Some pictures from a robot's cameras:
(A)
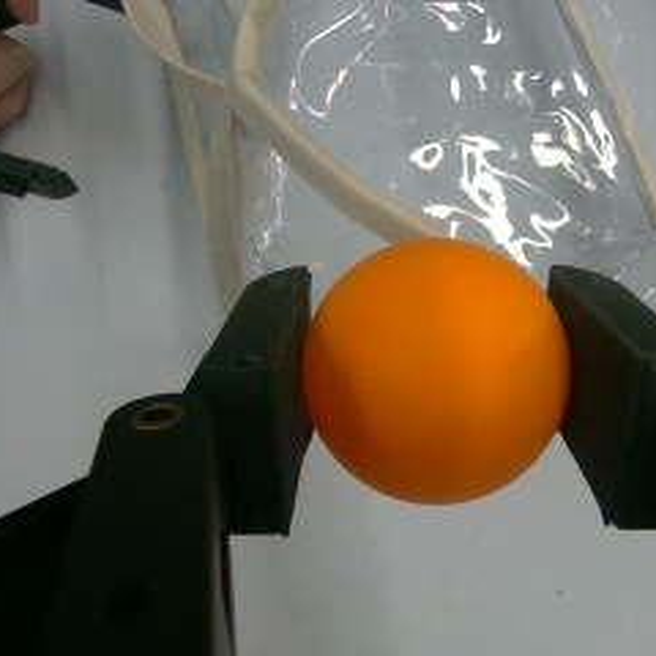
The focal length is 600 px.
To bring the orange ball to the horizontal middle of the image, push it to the left.
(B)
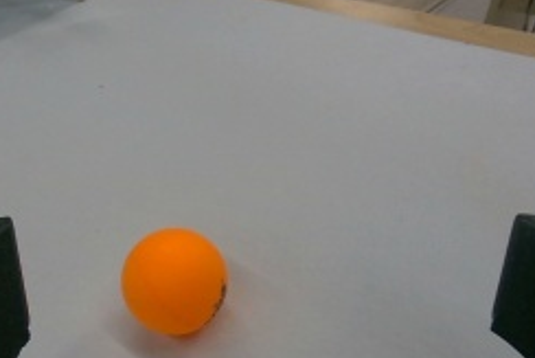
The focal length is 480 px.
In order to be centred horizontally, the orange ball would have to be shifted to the right.
